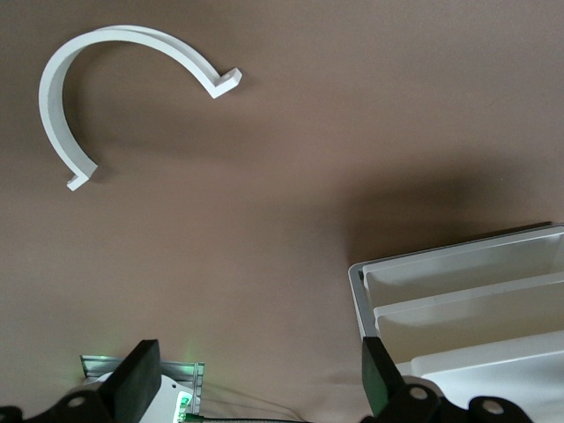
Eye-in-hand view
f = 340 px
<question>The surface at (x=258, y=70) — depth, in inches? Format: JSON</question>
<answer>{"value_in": 11.5}</answer>
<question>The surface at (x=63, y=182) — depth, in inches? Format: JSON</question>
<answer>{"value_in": 13.7}</answer>
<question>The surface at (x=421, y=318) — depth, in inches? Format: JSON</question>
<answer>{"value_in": 15.1}</answer>
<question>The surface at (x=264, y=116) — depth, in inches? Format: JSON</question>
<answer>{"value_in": 12.5}</answer>
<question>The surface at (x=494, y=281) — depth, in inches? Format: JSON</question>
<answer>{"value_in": 16.2}</answer>
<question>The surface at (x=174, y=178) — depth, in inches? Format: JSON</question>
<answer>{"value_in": 13.9}</answer>
